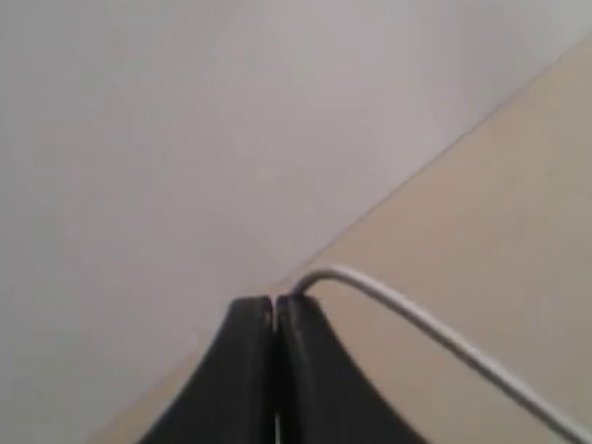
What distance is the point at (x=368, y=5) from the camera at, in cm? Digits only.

63.7

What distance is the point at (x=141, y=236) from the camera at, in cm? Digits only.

66.9

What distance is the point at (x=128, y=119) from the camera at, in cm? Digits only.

58.8

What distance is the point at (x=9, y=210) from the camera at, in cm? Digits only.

58.7

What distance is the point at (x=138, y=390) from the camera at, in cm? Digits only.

79.5

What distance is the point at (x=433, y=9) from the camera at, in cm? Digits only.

67.6

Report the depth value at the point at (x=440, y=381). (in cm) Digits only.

67.2

